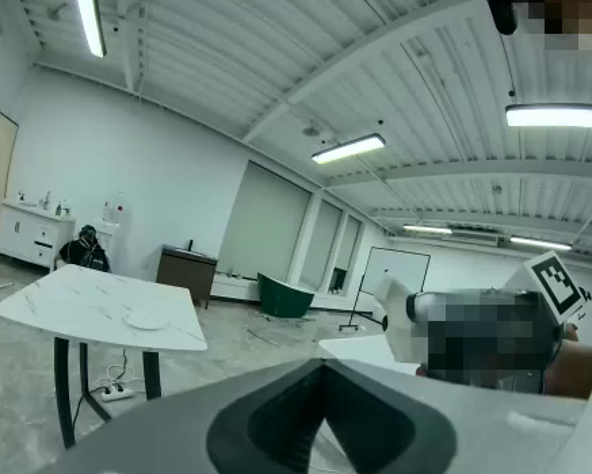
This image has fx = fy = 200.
Q: Looking at this photo, what's the depth of the plate located at column 144, row 320? I need it in feet.
A: Approx. 2.0ft.
Q: Camera-to-pixel column 468, row 222 range? I need it in feet.
A: Approx. 10.5ft.
Q: Where along the depth axis is pixel column 331, row 182, counting from the camera? I need it in feet.
A: Approx. 13.6ft.
Q: Give the depth of pixel column 316, row 109 relative to the camera. I need it in feet.
A: Approx. 7.7ft.
Q: Pixel column 190, row 146 or pixel column 355, row 132: which one is farther away from the camera?
A: Pixel column 190, row 146.
Q: If I'm looking through this camera, how far away is pixel column 366, row 302? I need it in feet.
A: Approx. 16.9ft.
